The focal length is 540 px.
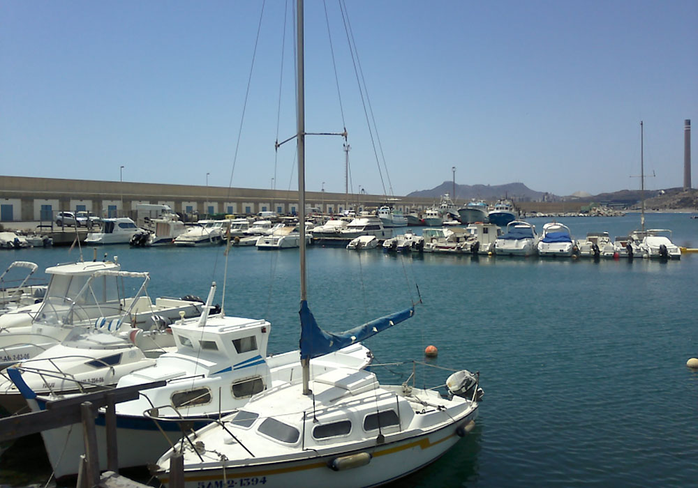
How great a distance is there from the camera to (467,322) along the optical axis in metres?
27.7

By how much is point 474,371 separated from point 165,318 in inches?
477

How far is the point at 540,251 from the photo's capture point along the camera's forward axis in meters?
62.1

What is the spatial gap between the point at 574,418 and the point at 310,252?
197ft

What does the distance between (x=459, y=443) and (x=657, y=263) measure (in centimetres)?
4990

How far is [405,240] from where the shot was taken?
7094 cm

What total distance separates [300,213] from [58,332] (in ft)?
32.6

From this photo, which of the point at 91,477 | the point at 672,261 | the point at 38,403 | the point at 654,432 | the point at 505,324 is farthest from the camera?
the point at 672,261

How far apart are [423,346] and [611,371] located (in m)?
7.17

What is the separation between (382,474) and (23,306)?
18214 millimetres

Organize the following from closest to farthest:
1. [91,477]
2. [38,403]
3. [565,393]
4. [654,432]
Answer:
[91,477] < [38,403] < [654,432] < [565,393]

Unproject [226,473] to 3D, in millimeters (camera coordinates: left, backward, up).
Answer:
(2207, -9719, -4132)

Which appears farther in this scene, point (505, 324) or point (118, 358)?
point (505, 324)

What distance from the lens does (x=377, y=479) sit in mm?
11102

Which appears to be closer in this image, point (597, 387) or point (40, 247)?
point (597, 387)

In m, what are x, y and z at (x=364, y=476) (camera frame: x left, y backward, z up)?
(-0.30, -10.83, -4.67)

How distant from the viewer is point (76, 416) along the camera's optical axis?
27.0 feet

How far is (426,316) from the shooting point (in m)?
29.4

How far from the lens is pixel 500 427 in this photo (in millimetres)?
14766

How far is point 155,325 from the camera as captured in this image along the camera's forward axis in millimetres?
19703

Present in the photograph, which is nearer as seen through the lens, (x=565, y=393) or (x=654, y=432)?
(x=654, y=432)

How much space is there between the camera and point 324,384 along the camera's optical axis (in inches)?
496

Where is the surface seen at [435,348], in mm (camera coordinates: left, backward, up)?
(-3514, -21984, -4253)
